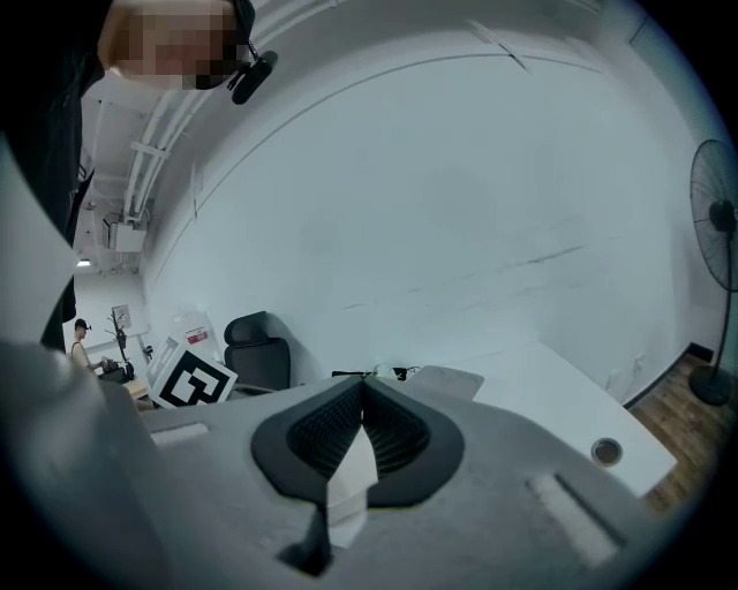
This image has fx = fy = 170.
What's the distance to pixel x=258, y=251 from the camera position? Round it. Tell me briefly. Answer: Along the camera's viewing axis, pixel x=258, y=251 is 85 cm out.
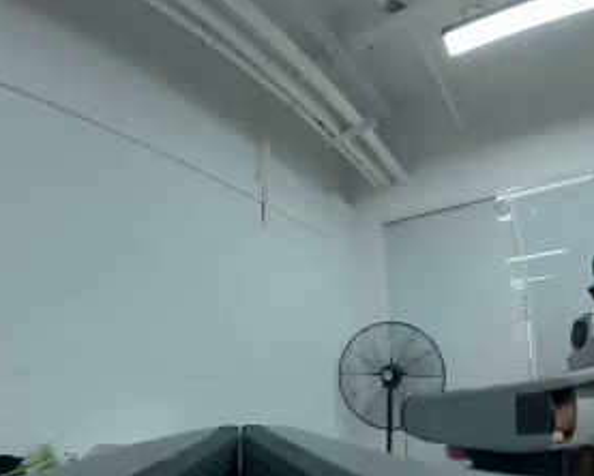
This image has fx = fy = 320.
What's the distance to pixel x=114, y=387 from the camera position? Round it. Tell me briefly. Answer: Along the camera's viewing axis, pixel x=114, y=387 is 105 cm out.
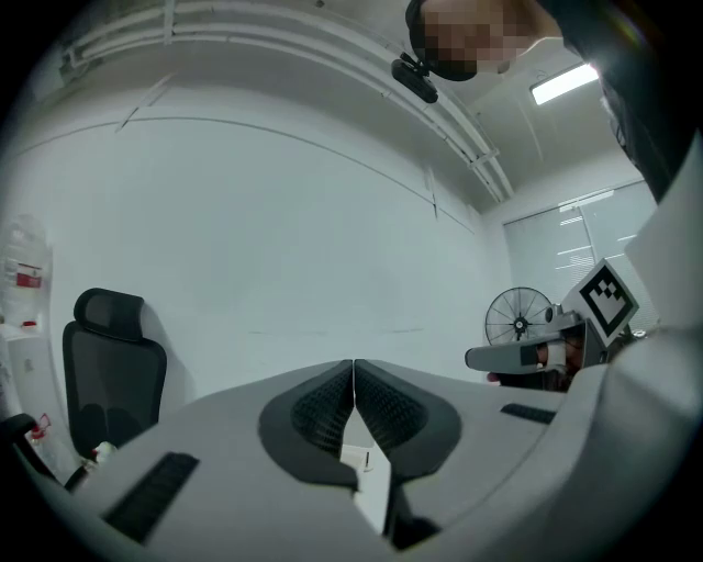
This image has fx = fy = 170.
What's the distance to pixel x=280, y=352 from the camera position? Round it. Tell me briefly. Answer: Along the camera's viewing axis, pixel x=280, y=352 is 63 cm out.
